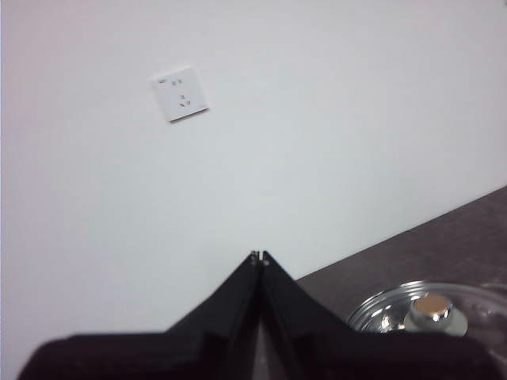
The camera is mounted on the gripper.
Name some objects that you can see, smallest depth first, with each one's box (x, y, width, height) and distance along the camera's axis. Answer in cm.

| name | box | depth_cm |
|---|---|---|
| silver metal pot lid | [349, 281, 158, 89] | 49.8 |
| white power outlet | [153, 68, 55, 54] | 73.6 |

